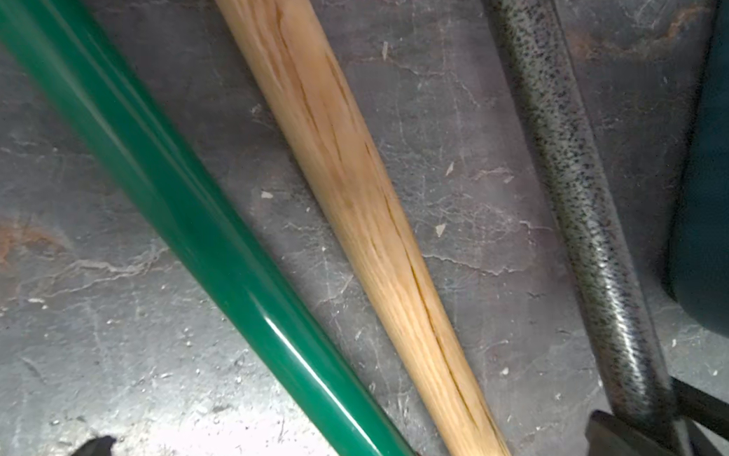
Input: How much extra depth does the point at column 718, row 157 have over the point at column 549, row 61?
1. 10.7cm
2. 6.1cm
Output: 1. 10.7cm
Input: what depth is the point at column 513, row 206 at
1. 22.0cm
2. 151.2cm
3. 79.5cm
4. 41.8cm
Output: 1. 22.0cm
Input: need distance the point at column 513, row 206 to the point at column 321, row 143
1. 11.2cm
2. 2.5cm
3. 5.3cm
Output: 1. 11.2cm
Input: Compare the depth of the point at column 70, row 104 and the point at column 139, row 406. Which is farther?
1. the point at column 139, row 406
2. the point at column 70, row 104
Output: 1. the point at column 139, row 406
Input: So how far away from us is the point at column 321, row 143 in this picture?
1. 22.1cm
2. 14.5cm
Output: 2. 14.5cm
